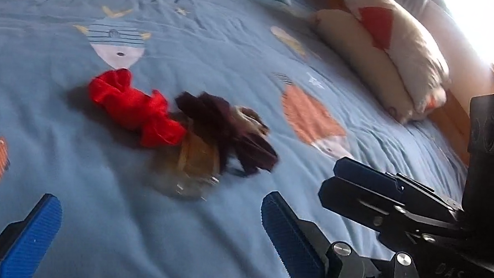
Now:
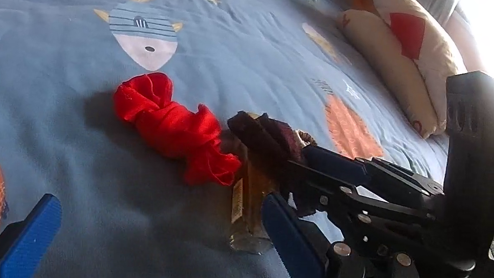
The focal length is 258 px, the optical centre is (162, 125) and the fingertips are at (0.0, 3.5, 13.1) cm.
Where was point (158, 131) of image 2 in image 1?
[121, 108]
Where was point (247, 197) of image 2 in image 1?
[189, 153]
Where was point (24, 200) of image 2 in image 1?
[22, 159]
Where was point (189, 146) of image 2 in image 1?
[144, 117]
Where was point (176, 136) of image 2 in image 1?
[133, 111]
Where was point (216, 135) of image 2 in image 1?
[163, 109]
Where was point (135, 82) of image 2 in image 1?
[104, 76]
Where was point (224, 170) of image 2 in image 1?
[170, 134]
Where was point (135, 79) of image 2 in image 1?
[104, 74]
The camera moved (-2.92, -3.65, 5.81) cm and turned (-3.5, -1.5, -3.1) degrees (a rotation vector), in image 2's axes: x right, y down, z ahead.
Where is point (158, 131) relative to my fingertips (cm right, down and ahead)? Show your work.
Same point in image 1: (121, 108)
Lens distortion: small
Corrected for the turn = (121, 108) rotated by (3.5, 1.5, 3.1) degrees = (129, 90)
Parallax in y = 90 − 131 = -41 px
Pixels from centre = 90 − 125 = -35 px
Depth = (focal length × move down − pixels from centre × move ahead) ÷ parallax = (258 × (-3.65) − (-35) × 5.81) ÷ (-41) = (-941.7 − (-203.35)) ÷ (-41) = -738.35 ÷ (-41) = 18.0 cm
Right of the camera = (x − centre x) × depth ÷ focal length = (158 − 162) × 18.0 ÷ 258 = -0.3 cm
Down from the camera = (y − centre y) × depth ÷ focal length = (131 − 125) × 18.0 ÷ 258 = 0.4 cm
Offset = (right, down, depth) − fingertips = (-0.3, 0.4, 18.0) − (0.0, 3.5, 13.1) = (-0.3, -3.1, 4.9) cm
Between the fingers? no
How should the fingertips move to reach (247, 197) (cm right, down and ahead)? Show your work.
Same point in image 1: (189, 153)
Lens distortion: too large to triangulate
Depth ≈ 15.9 cm
Right of the camera ≈ 5.6 cm
Down from the camera ≈ 4.7 cm
Offset = (right, down, depth) − fingertips = (5.6, 4.7, 15.9) − (0.0, 3.5, 13.1) = (5.6, 1.2, 2.8) cm
Between the fingers? no
